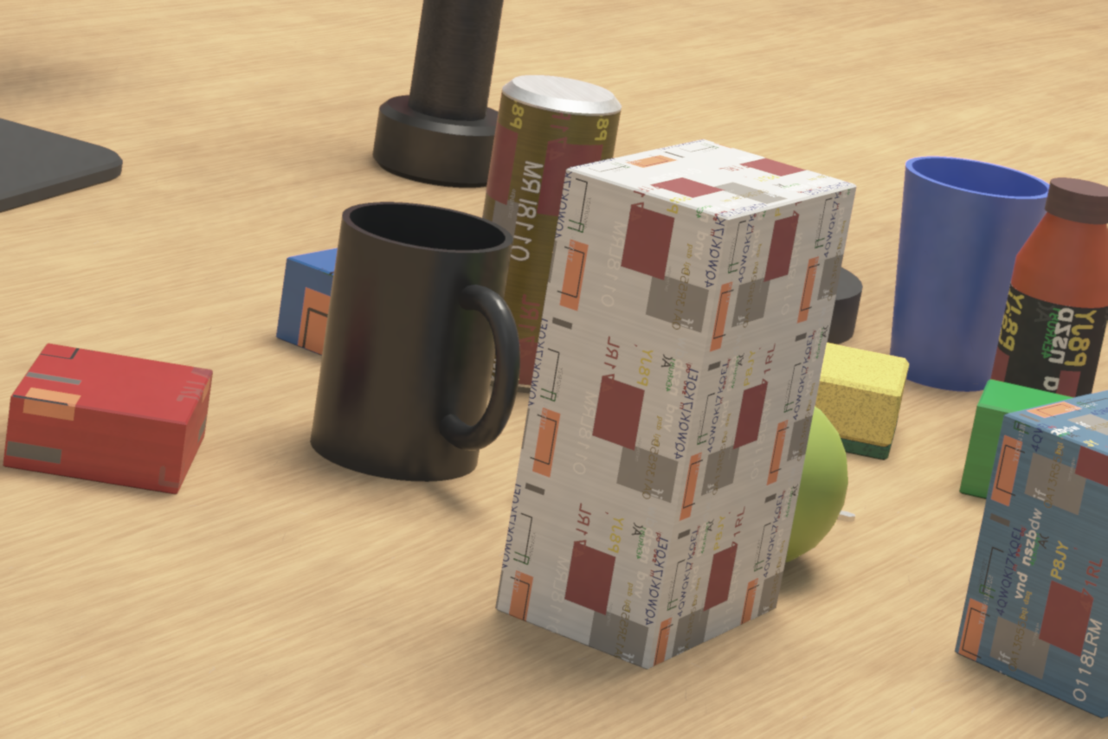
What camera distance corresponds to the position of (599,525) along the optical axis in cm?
111.4

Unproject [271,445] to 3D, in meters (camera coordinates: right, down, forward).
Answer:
(-0.115, 0.031, 1.279)

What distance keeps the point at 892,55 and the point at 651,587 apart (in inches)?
49.28

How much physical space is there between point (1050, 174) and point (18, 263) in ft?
2.565

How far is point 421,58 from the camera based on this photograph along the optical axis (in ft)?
5.663

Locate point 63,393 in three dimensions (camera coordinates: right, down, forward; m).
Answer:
(-0.188, 0.009, 1.208)

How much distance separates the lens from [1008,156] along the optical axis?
2.033 m

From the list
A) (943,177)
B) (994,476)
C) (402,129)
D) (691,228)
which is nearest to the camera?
(691,228)

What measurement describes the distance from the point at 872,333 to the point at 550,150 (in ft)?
0.927

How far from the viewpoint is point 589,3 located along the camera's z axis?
7.579ft

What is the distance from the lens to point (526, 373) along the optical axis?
4.561 ft

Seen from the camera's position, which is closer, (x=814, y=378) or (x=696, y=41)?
(x=814, y=378)

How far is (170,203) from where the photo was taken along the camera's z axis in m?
1.605

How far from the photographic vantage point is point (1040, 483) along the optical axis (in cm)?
114.2

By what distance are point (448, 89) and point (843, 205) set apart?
0.614m

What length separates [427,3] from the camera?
1720 millimetres

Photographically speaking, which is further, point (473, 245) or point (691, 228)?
point (473, 245)
